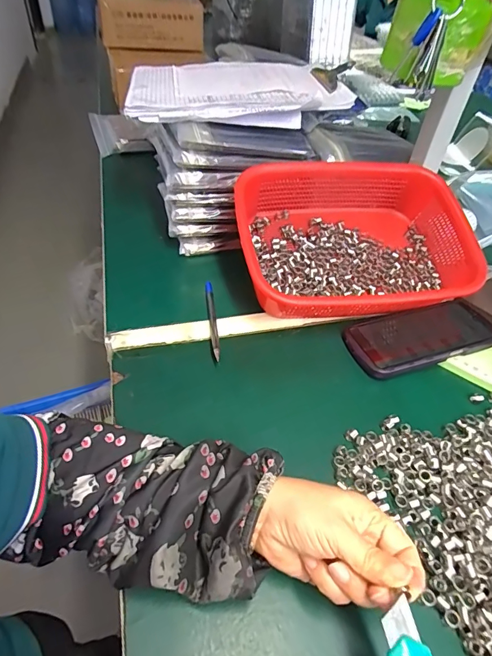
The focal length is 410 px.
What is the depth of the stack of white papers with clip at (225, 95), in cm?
59.3
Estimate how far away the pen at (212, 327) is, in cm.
48.1
